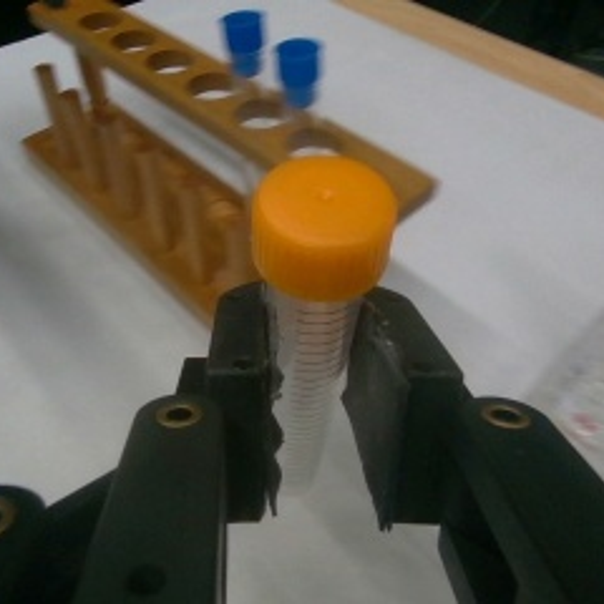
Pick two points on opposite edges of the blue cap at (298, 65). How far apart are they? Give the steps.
Physical size ≈ 2.2 cm
Edges: (298, 39), (298, 106)
Apparent size = 106 - 39 = 67 px
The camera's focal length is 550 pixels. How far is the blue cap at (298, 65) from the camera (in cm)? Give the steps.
Distance = focal length * physical size / apparent size = 550 * 2.2 / 67 = 18.1 cm
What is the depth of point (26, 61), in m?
0.429
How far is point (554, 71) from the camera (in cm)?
45.2
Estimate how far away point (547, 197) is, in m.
0.319
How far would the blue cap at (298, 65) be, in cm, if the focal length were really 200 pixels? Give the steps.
Distance = focal length * physical size / apparent size = 200 * 2.2 / 67 = 6.6 cm
